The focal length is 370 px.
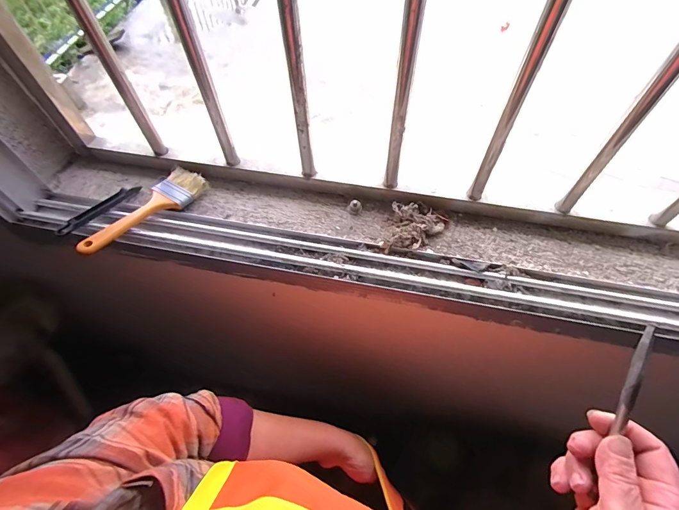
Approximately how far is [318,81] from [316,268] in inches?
67.48

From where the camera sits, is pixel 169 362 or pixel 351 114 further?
pixel 351 114

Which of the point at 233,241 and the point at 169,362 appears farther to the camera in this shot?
the point at 169,362

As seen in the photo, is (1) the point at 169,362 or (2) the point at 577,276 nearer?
(2) the point at 577,276

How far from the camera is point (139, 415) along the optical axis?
1.051ft

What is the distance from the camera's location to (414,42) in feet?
1.083

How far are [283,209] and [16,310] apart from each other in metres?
0.537

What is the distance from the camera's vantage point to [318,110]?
196.2 cm

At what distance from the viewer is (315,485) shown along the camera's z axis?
265 millimetres

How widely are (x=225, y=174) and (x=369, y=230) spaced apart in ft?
0.725

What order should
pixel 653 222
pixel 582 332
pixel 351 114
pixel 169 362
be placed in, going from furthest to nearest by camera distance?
pixel 351 114 → pixel 169 362 → pixel 653 222 → pixel 582 332

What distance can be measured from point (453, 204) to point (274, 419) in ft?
1.148

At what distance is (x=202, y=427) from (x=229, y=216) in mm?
262

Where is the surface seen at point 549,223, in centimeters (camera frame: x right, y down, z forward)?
(27.1, -4.1, 47.2)

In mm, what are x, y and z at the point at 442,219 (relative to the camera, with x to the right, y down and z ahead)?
(135, -47, 479)

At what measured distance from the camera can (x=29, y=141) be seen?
49.2 centimetres

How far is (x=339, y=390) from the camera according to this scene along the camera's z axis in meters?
1.175

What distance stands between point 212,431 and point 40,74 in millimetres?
463

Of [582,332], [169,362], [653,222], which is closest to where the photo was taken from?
[582,332]

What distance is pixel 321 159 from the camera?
2058mm

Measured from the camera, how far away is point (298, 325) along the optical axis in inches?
46.35

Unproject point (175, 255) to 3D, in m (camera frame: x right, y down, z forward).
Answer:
(-0.204, 0.001, 0.453)

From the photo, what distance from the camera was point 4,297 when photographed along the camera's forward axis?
621 mm
